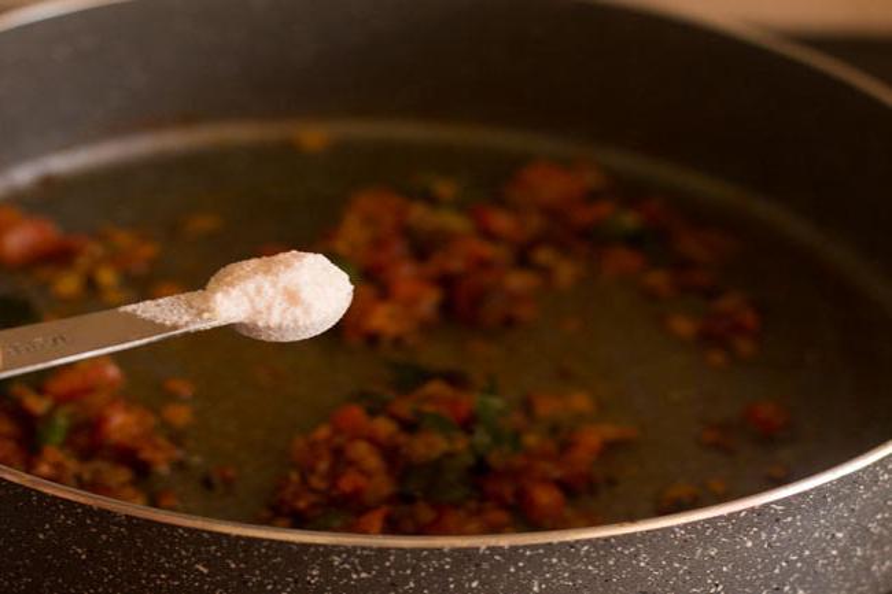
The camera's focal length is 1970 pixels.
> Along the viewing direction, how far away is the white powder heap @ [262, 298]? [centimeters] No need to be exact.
31
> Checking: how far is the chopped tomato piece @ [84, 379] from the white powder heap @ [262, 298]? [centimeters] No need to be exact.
7
